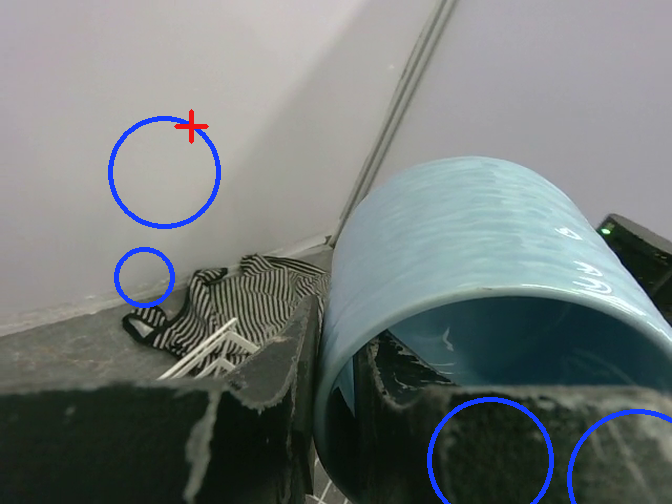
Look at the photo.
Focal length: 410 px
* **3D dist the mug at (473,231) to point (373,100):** 32 inches
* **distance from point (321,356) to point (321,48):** 26 inches
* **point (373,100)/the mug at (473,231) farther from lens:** Point (373,100)
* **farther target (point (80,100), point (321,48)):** Point (321,48)
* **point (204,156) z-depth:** 24 inches
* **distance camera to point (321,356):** 4 inches
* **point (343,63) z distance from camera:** 28 inches
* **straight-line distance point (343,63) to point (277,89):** 6 inches
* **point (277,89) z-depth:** 25 inches
